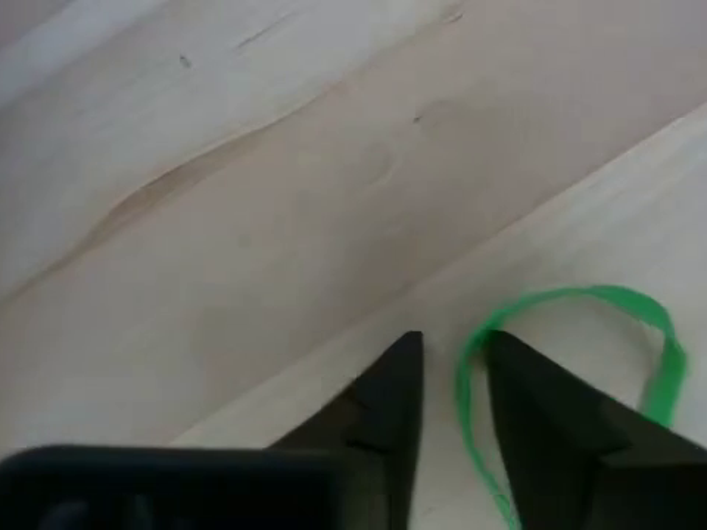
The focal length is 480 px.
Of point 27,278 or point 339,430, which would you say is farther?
point 27,278

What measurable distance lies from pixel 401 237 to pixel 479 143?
1.03 inches

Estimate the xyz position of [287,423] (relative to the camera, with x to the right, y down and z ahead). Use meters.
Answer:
(-0.014, 0.035, 0.107)

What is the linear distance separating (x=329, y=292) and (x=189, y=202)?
0.116 ft

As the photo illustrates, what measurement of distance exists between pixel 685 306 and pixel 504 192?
0.157 feet

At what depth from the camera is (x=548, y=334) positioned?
0.332 feet

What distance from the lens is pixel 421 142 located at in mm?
101

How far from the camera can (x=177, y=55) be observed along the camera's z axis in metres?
0.104

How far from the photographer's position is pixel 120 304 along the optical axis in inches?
4.24

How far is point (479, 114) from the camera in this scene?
100mm

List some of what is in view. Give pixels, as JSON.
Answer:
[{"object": "green rubber band", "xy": [567, 308]}]

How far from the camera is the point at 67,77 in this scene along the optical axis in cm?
10.6

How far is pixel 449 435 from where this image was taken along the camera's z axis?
0.104m

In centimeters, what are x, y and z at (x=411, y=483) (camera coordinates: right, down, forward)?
(1.0, 3.9, 8.4)

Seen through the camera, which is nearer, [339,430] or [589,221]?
[339,430]

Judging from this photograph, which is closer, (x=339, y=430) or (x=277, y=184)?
(x=339, y=430)

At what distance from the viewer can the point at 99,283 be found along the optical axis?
10.8 centimetres
